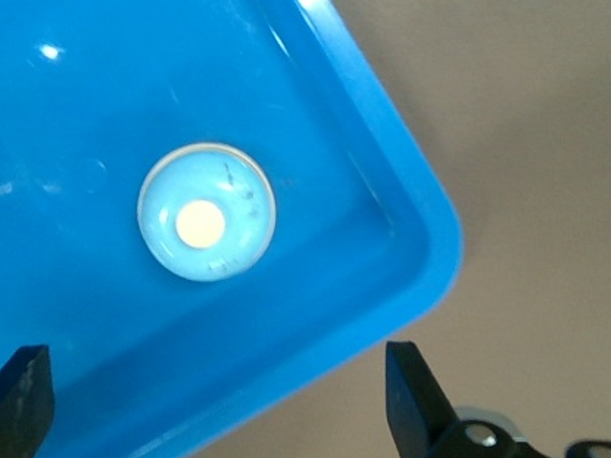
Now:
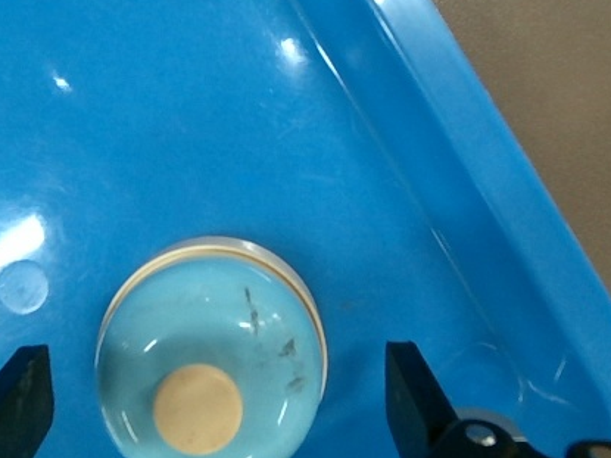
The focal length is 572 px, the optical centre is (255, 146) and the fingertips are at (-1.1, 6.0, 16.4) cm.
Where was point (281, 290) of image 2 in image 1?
[245, 167]
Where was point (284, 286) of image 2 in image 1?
[247, 165]
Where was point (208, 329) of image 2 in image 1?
[204, 184]
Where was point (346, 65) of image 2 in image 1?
[286, 36]
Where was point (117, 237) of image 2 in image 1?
[148, 140]
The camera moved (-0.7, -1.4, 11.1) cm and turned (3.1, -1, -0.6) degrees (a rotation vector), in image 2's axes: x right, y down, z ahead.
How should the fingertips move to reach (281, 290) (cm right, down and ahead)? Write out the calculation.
Same point in image 1: (245, 167)
Lens distortion: small
Corrected for the turn = (245, 167) rotated by (-3.1, 1, 0.6) degrees = (255, 198)
Disparity in y = 198 − 290 = -92 px
Pixels from centre = 198 − 146 = 52 px
Depth = (focal length × move down − pixels from centre × move ahead) ÷ disparity = (572 × (-1.4) − 52 × 11.1) ÷ (-92) = (-800.8 − 577.2) ÷ (-92) = -1378 ÷ (-92) = 15.0 cm
Right of the camera = (x − centre x) × depth ÷ focal length = (281 − 255) × 15.0 ÷ 572 = 0.7 cm
Down from the camera = (y − centre y) × depth ÷ focal length = (290 − 146) × 15.0 ÷ 572 = 3.8 cm
Offset = (right, down, depth) − fingertips = (0.7, 3.8, 15.0) − (-1.1, 6.0, 16.4) = (1.8, -2.2, -1.4) cm
Between the fingers? no
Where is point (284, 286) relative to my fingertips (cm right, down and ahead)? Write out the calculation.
Same point in image 1: (247, 165)
Lens distortion: small
Corrected for the turn = (247, 165) rotated by (-3.1, 1, 0.6) degrees = (257, 196)
Disparity in y = 196 − 286 = -90 px
Pixels from centre = 196 − 146 = 50 px
Depth = (focal length × move down − pixels from centre × move ahead) ÷ disparity = (572 × (-1.4) − 50 × 11.1) ÷ (-90) = (-800.8 − 555) ÷ (-90) = -1355.8 ÷ (-90) = 15.1 cm
Right of the camera = (x − centre x) × depth ÷ focal length = (284 − 255) × 15.1 ÷ 572 = 0.8 cm
Down from the camera = (y − centre y) × depth ÷ focal length = (286 − 146) × 15.1 ÷ 572 = 3.7 cm
Offset = (right, down, depth) − fingertips = (0.8, 3.7, 15.1) − (-1.1, 6.0, 16.4) = (1.9, -2.3, -1.3) cm
Between the fingers? no
